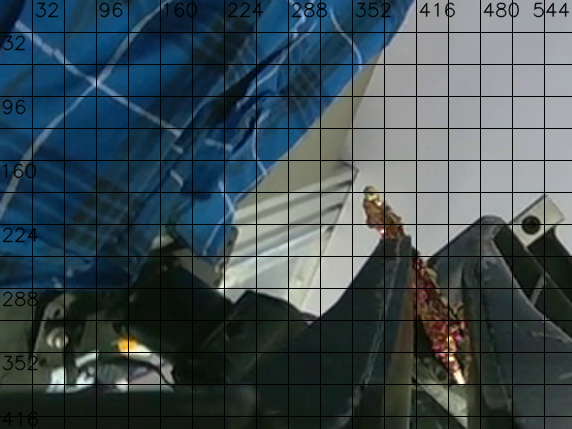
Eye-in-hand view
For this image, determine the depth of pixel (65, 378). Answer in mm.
581 mm

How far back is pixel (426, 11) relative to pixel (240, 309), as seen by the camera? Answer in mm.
182 mm

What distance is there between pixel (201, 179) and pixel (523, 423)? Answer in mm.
503 mm

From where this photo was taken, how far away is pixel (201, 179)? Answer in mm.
558 mm

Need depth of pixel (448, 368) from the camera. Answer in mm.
169 mm

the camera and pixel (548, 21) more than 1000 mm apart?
no

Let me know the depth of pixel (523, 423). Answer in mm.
63 mm

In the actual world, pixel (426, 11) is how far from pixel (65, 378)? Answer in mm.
454 mm

